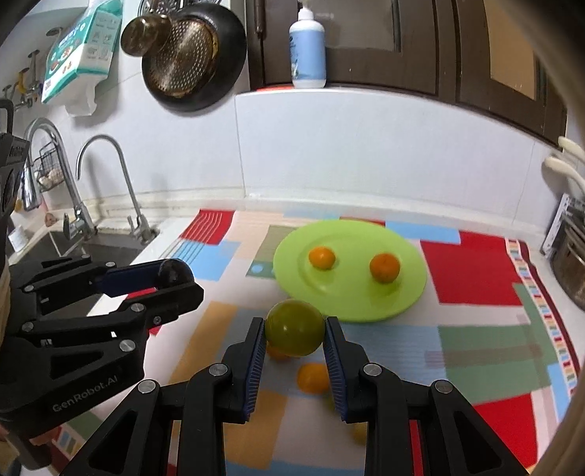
Query: Give the depth of point (283, 256) relative to the camera. I need it in inches. Reply in plain English.
Result: Looks like 13.8 inches.
Query: Is point (244, 289) less than 21 inches from the camera? Reply YES or NO.
Result: YES.
Query: distance from point (244, 289) to point (351, 98)? I need it in inches. Reply in plain English.
Result: Somewhere around 13.3 inches.
